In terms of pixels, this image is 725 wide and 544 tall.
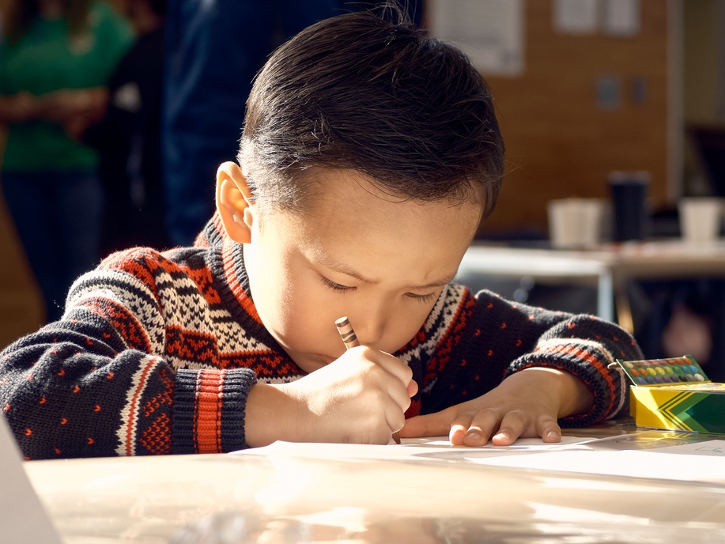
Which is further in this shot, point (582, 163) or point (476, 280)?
point (582, 163)

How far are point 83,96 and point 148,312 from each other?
7.86ft

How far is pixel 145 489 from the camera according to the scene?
476 millimetres

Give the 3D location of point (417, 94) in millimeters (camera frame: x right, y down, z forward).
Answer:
(48, -152, 837)

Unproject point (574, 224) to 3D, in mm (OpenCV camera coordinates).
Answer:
(468, -106, 2158)

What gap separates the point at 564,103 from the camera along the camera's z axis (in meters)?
4.70

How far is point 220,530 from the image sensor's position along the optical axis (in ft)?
1.23

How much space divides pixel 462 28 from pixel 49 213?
212 centimetres

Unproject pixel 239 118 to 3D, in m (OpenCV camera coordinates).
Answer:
(-0.20, -0.25, 1.57)

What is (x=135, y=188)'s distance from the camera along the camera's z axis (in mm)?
2362

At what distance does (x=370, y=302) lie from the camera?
0.82 m

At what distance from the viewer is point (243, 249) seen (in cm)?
98

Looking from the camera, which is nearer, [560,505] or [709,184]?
[560,505]

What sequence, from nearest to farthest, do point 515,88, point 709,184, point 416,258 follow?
1. point 416,258
2. point 709,184
3. point 515,88

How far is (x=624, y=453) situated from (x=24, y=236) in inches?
101

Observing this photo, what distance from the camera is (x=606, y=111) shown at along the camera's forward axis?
15.9ft

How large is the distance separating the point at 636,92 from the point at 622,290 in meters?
3.31

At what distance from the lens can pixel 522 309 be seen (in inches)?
41.7

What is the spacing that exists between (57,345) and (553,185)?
4119 mm

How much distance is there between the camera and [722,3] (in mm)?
5898

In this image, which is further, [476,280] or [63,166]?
[63,166]

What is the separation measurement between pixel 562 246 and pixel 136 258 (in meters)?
1.43

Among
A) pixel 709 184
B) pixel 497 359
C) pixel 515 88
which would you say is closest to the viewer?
pixel 497 359
